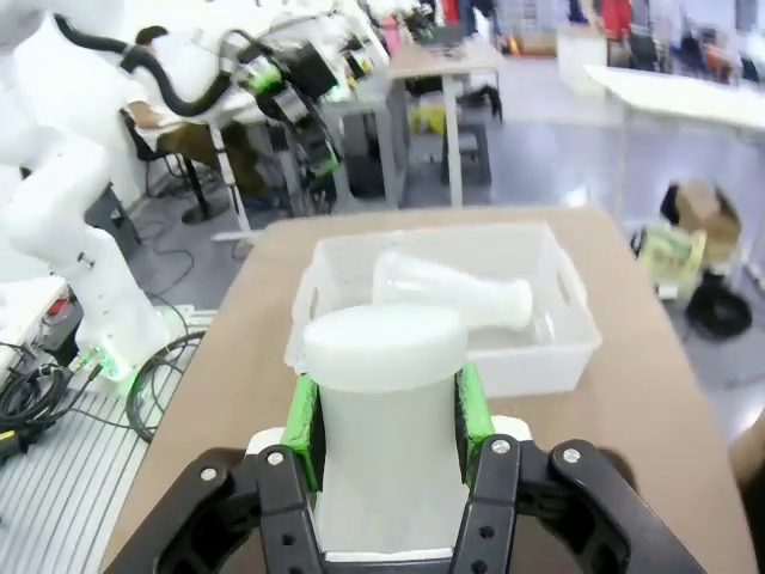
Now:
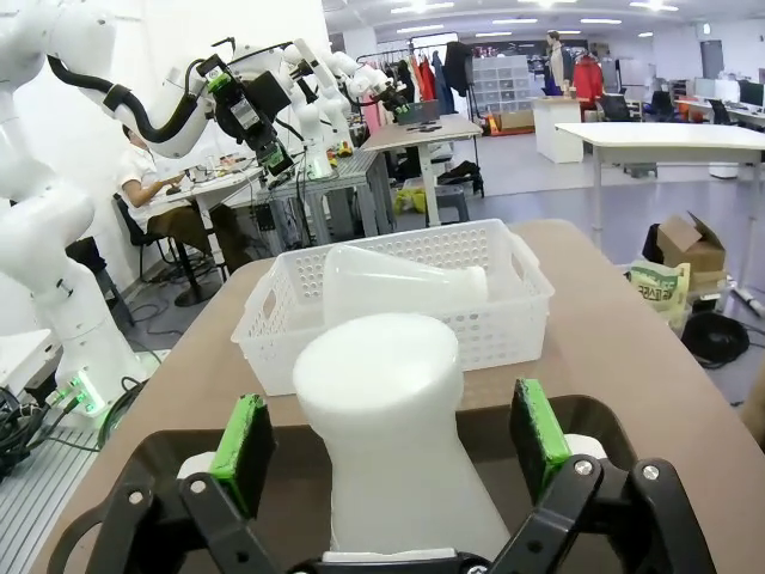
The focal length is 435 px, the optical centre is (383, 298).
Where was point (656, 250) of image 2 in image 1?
[673, 209]
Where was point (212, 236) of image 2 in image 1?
[222, 155]
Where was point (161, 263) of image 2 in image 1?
[168, 176]
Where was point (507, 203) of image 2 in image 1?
[524, 132]
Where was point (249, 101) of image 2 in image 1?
[295, 88]
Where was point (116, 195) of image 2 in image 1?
[122, 111]
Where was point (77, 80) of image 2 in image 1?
[87, 42]
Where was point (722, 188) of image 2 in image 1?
[744, 148]
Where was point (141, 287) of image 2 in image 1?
[147, 202]
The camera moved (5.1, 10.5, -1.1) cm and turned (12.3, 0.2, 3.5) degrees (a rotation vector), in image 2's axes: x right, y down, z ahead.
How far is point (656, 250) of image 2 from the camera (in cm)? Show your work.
Match in image 1: (673, 209)
Lens distortion: too large to triangulate
Depth ≈ 186.6 cm
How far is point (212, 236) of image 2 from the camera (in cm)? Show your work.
Match in image 1: (222, 155)
Lens distortion: too large to triangulate
Depth ≈ 229.6 cm
